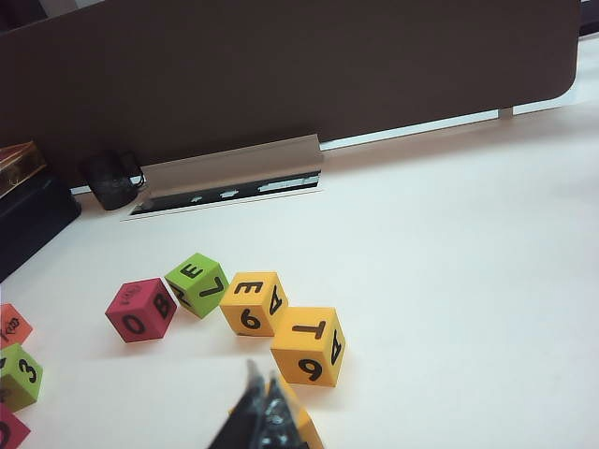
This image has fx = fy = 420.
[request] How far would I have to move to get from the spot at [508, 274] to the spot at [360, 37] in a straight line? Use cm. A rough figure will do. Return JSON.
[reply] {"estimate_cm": 44}
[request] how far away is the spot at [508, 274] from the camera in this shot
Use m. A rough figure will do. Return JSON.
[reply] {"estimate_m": 0.44}
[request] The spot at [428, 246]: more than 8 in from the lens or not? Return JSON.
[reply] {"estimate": true}
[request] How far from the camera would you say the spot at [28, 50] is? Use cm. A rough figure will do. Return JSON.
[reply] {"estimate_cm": 77}
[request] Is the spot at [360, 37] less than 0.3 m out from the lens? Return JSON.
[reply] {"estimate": false}
